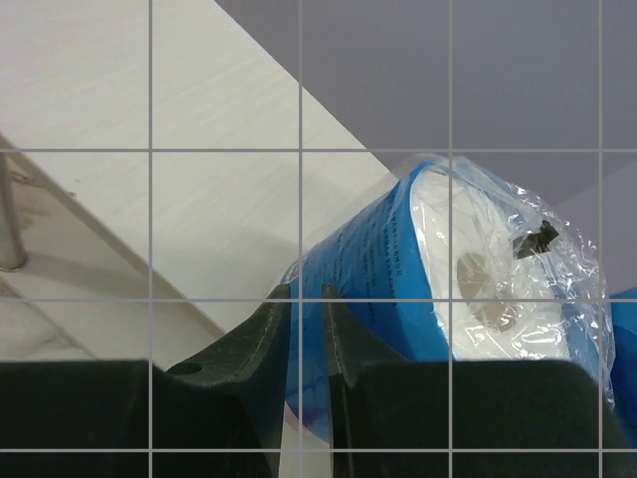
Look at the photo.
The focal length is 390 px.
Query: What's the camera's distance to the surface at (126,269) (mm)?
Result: 463
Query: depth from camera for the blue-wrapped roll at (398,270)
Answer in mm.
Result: 132
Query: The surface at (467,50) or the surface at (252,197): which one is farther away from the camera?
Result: surface at (467,50)
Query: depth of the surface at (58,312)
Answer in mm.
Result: 408
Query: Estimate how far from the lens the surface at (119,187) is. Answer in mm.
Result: 206
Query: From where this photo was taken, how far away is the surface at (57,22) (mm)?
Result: 229
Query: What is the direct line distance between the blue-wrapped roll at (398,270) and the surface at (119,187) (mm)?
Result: 157
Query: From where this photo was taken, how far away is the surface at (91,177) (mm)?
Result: 200
